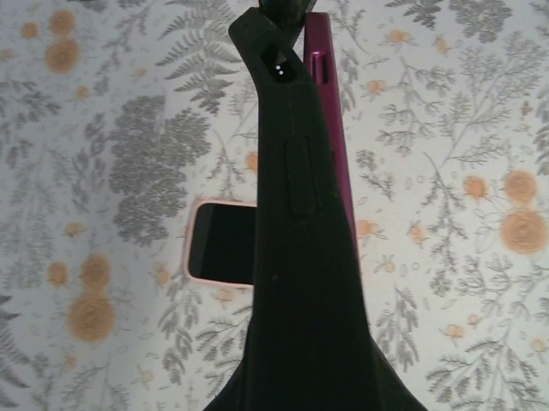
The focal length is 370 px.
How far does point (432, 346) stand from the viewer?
30.4 centimetres

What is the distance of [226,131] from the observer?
1.217 feet

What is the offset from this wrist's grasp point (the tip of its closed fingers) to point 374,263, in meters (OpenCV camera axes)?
(0.079, 0.017, 0.230)

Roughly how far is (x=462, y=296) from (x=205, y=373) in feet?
0.772

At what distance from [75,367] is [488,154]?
16.82 inches

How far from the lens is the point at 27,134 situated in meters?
0.410

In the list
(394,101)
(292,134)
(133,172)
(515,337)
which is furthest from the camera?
(133,172)

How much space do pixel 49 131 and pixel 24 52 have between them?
0.333 ft

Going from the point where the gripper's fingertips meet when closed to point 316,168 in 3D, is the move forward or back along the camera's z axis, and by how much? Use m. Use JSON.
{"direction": "back", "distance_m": 0.034}

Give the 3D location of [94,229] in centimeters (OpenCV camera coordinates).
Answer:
(-17.4, 2.4, 37.7)

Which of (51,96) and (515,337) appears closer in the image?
(515,337)

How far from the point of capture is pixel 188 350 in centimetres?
34.1

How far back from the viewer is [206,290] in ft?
1.139

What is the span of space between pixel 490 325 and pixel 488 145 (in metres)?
0.160

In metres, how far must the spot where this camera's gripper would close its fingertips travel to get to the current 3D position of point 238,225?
0.251

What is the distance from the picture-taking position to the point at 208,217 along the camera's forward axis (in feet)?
1.141

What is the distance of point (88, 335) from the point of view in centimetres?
36.0

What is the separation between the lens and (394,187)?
332 mm

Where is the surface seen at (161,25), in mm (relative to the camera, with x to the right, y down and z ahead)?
(-119, -193, 406)

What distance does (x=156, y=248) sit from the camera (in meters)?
0.363

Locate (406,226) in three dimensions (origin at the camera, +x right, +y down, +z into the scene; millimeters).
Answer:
(119, 19, 325)

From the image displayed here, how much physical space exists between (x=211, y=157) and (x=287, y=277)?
33.0 centimetres

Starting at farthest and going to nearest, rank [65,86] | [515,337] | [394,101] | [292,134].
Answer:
1. [65,86]
2. [394,101]
3. [515,337]
4. [292,134]

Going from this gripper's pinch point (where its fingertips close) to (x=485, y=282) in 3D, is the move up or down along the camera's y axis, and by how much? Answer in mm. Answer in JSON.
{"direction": "down", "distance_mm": 33}

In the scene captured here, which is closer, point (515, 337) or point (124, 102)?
point (515, 337)

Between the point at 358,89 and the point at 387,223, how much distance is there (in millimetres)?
134
